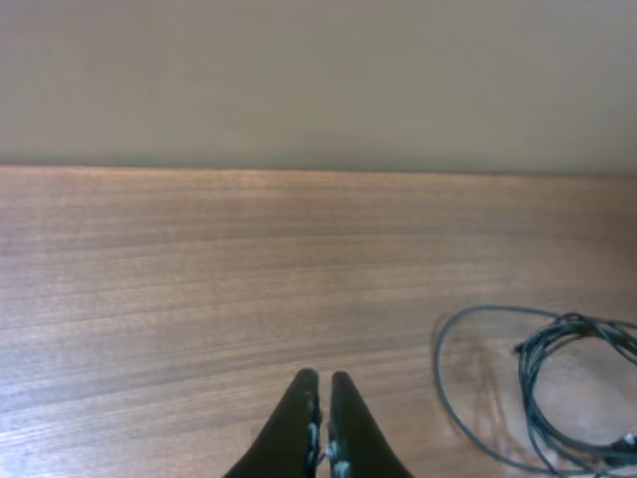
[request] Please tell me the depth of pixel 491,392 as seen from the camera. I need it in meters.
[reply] 0.423 meters
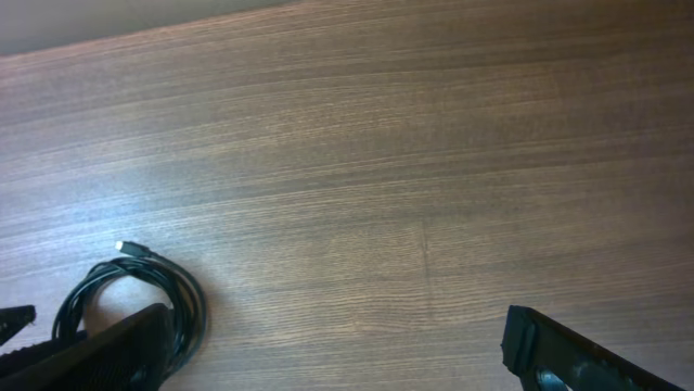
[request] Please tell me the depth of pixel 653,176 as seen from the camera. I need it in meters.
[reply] 0.347 meters
